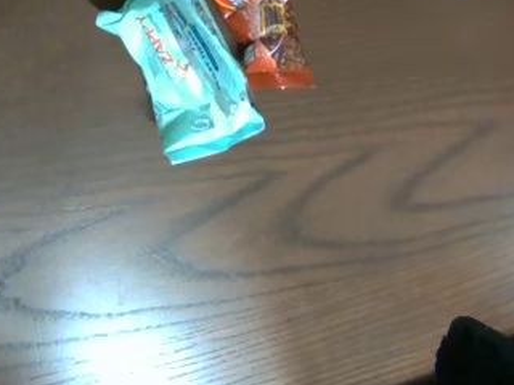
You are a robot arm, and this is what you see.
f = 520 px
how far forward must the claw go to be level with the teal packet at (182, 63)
9.0 inches
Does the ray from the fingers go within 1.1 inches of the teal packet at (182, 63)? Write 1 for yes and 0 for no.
1
